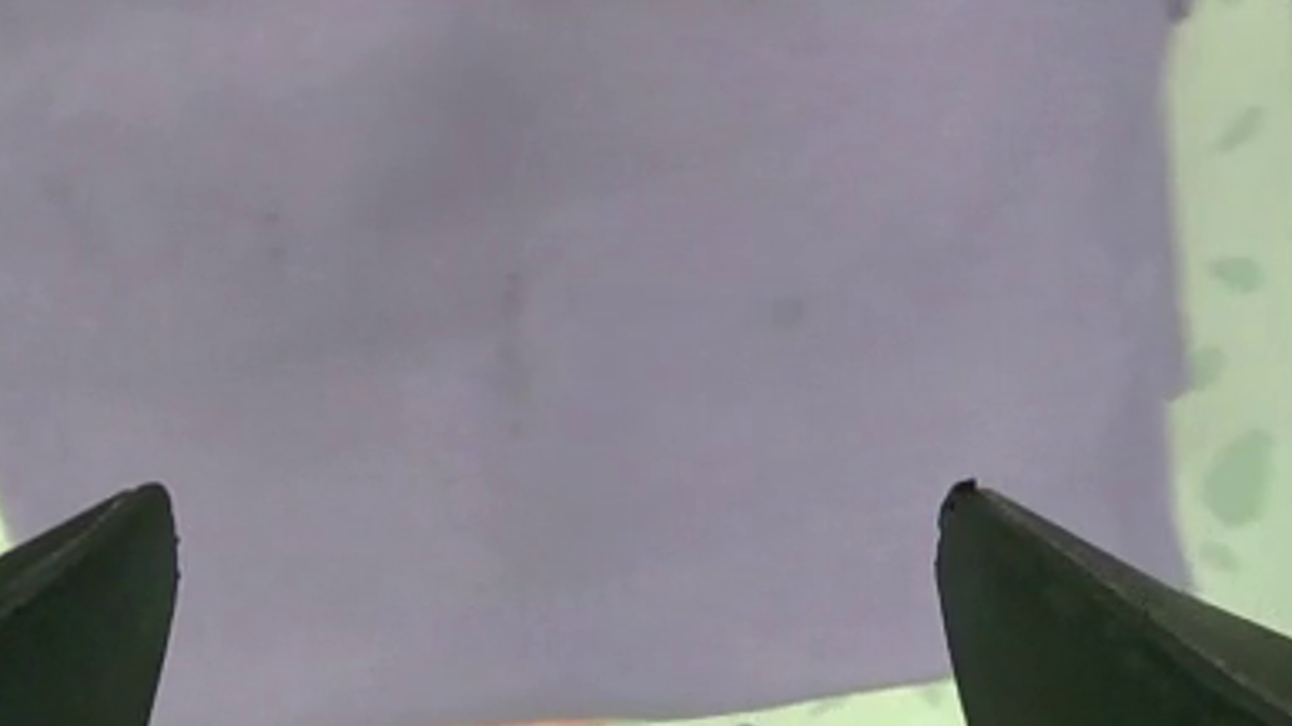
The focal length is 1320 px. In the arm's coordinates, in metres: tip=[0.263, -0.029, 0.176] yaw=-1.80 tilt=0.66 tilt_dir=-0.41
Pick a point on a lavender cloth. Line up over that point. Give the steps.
Lavender cloth: at (507, 102)
Where the gripper would land: (470, 300)
Error right in the image ≈ 0.008 m
Error up in the image ≈ 0.041 m
Image right, in the arm's axes = (cos(yaw), sin(yaw)) = (cos(-1.80), sin(-1.80)) = (-0.227, -0.974)
Image up, in the arm's axes = (-sin(yaw), cos(yaw)) = (0.974, -0.227)
Move = error right × image right + error up × image up = 0.008 × (-0.227, -0.974) + 0.041 × (0.974, -0.227) = (0.038, -0.017) m
Goal = tip + move = (0.263, -0.029) + (0.038, -0.017) = (0.301, -0.046) m
Length of the move = √(0.038² + (-0.017)²) = 0.042 m
Lined up before the move (within 0.02 m)? 0.042 ≥ 0.02, so no
